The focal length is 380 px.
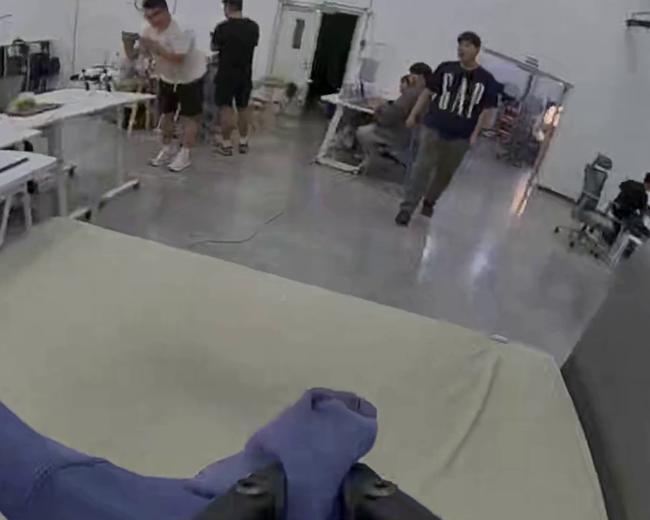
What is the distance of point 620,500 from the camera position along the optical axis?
2.018ft

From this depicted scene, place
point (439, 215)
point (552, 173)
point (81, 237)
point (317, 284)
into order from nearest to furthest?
point (81, 237)
point (317, 284)
point (439, 215)
point (552, 173)

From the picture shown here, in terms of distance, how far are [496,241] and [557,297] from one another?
89.1cm

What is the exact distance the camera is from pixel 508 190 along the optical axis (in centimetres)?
559.7

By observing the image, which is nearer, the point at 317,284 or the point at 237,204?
the point at 317,284

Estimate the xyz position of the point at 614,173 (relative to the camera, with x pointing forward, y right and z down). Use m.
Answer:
(5.935, 5.534, -1.812)

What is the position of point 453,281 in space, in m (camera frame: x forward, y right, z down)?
(2.586, 0.898, 0.139)

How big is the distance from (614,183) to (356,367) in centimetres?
773.2

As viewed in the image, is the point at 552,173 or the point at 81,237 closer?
the point at 81,237

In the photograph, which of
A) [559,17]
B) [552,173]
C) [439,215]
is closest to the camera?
[439,215]

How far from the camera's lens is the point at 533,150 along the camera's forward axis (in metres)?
6.196

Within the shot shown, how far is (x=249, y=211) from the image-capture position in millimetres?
2838

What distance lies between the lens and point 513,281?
283.4 centimetres

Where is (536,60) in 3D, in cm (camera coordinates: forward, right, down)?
(540.3, 360.1, -349.8)

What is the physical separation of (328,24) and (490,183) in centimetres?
382.0

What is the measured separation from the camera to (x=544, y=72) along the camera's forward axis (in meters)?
5.473

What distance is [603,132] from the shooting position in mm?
5659

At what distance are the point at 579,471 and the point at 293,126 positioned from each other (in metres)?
5.865

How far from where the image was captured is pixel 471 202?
4429 mm

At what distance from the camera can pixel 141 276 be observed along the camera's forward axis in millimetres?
1081

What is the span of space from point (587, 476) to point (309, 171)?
3.676 meters

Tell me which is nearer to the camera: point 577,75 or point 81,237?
point 81,237

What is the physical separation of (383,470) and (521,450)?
381 mm
